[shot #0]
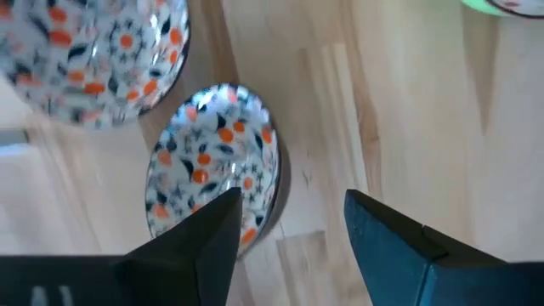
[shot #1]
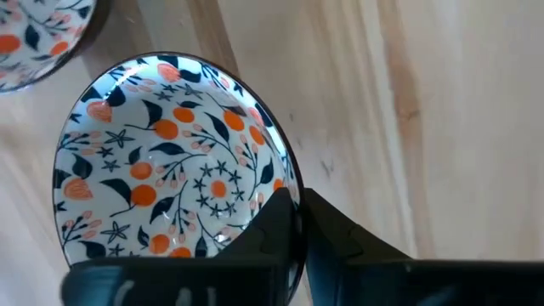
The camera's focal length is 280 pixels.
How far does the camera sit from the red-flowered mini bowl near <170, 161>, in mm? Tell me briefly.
Roughly 151mm from the viewpoint.
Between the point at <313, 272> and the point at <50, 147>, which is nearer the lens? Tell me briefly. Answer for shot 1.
That's the point at <313, 272>.
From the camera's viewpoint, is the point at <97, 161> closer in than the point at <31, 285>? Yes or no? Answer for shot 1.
yes
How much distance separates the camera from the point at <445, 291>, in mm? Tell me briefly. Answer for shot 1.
Its depth is about 36mm.
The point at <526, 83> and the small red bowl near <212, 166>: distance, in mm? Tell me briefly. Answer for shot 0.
Looks like 265mm.
